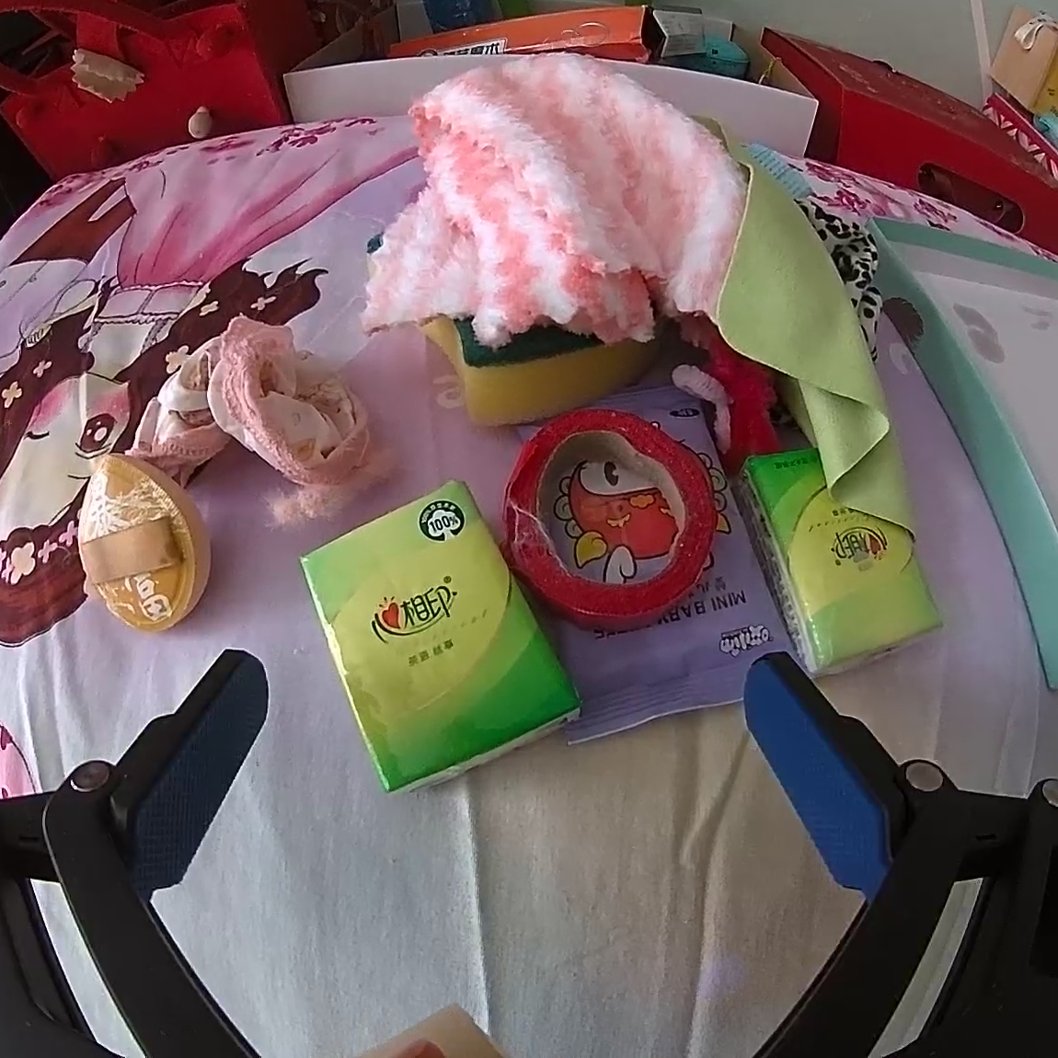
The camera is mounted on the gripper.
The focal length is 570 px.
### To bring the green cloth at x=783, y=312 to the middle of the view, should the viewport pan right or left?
right

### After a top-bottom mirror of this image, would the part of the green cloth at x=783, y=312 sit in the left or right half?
right

